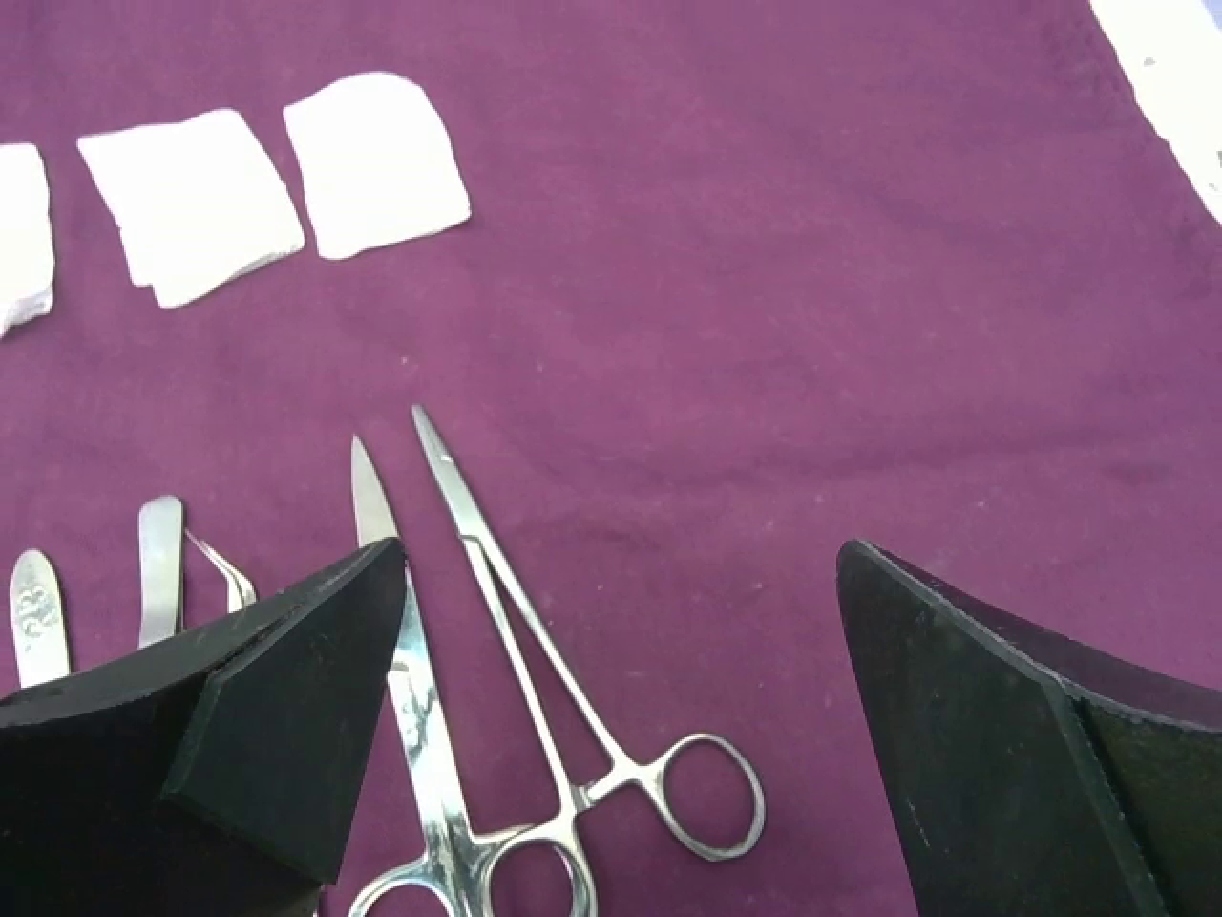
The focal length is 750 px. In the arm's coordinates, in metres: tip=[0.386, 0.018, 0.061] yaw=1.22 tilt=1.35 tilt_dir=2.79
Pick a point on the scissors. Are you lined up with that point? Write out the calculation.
Scissors: at (646, 774)
Where the gripper would land if it went straight down: (613, 627)
Gap right in the picture ≈ 0.008 m
Gap up in the picture ≈ -0.034 m
Picture right, in the arm's axes = (cos(yaw), sin(yaw)) = (cos(1.22), sin(1.22)) = (0.344, 0.939)
Picture up, in the arm's axes = (-sin(yaw), cos(yaw)) = (-0.939, 0.344)
Move = gap right × picture right + gap up × picture up = 0.008 × (0.344, 0.939) + (-0.034) × (-0.939, 0.344) = (0.035, -0.004) m
Goal = tip + move = (0.386, 0.018) + (0.035, -0.004) = (0.421, 0.014) m
Distance to move = √(0.035² + (-0.004)²) = 0.035 m
Lined up (within 0.02 m)? 0.035 ≥ 0.02, so no
